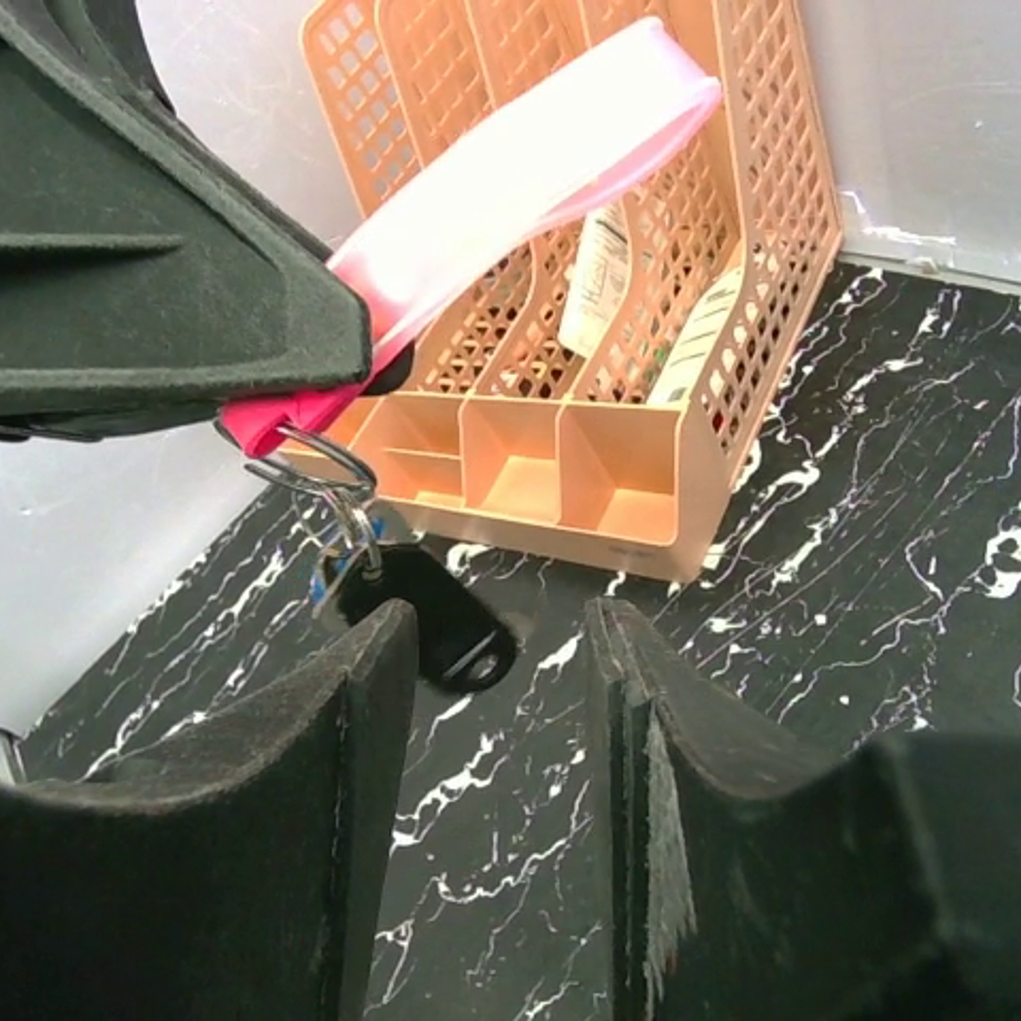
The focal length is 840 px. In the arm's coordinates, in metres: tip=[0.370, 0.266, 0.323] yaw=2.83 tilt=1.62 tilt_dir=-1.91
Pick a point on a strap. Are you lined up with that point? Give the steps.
Strap: pixel (607, 122)
Spot straight below the gripper: (826, 992)
Error right in the picture ≈ 0.046 m, ignoring height (the point only appears left of the landing spot because of the viewpoint)
Error up in the picture ≈ 0.045 m
Picture right, in the arm's axes = (cos(yaw), sin(yaw)) = (cos(2.83), sin(2.83)) = (-0.952, 0.307)
Picture up, in the arm's axes = (-sin(yaw), cos(yaw)) = (-0.307, -0.952)
Move = error right × picture right + error up × picture up = 0.046 × (-0.952, 0.307) + 0.045 × (-0.307, -0.952) = (-0.058, -0.029) m
New position = tip + move = (0.370, 0.266) + (-0.058, -0.029) = (0.312, 0.237) m
Distance to move = √((-0.058)² + (-0.029)²) = 0.065 m
Lined up (within 0.02 m)? 0.065 ≥ 0.02, so no
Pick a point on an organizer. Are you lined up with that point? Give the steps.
Organizer: pixel (526, 445)
Spot straight below the gripper: (826, 992)
Error right in the picture ≈ -0.111 m
Error up in the picture ≈ 0.341 m
Picture right, in the arm's axes = (cos(yaw), sin(yaw)) = (cos(2.83), sin(2.83)) = (-0.952, 0.307)
Picture up, in the arm's axes = (-sin(yaw), cos(yaw)) = (-0.307, -0.952)
Move = error right × picture right + error up × picture up = -0.111 × (-0.952, 0.307) + 0.341 × (-0.307, -0.952) = (0.001, -0.359) m
New position = tip + move = (0.370, 0.266) + (0.001, -0.359) = (0.371, -0.093) m
Distance to move = √(0.001² + (-0.359)²) = 0.359 m
Lined up (within 0.02 m)? 0.359 ≥ 0.02, so no
